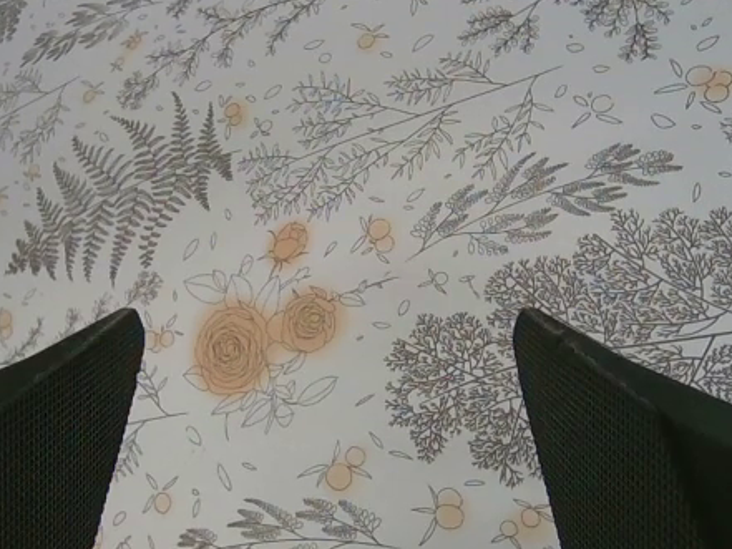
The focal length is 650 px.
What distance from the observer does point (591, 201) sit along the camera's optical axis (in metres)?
0.260

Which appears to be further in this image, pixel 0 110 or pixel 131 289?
pixel 0 110

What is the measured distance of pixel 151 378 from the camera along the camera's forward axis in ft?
1.037

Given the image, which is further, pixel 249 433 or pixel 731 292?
pixel 249 433

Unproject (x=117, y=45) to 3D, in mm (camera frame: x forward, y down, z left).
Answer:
(376, -137, 149)

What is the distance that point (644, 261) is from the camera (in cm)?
24.9

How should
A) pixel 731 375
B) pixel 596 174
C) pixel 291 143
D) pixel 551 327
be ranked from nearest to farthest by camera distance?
pixel 551 327 → pixel 731 375 → pixel 596 174 → pixel 291 143

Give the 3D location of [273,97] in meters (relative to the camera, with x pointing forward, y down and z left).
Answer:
(0.327, -0.091, 0.047)

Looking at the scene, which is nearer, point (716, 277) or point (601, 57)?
point (716, 277)

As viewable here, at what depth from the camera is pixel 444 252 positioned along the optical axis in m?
0.278

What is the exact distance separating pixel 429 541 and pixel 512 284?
0.343 ft

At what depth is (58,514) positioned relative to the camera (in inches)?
4.12

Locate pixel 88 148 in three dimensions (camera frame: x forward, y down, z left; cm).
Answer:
(36.6, -7.3, 16.1)

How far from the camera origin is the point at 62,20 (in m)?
0.400

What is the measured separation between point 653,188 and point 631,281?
0.037m

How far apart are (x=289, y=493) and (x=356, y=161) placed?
149mm

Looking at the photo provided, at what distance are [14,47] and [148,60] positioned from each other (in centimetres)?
12.1

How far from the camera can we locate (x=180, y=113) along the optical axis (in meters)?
0.347

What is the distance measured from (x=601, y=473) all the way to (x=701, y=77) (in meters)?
0.208

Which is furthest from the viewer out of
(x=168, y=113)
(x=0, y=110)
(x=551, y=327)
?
(x=0, y=110)

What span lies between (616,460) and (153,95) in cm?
32.8

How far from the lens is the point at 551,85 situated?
27.6cm

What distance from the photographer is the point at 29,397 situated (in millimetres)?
93
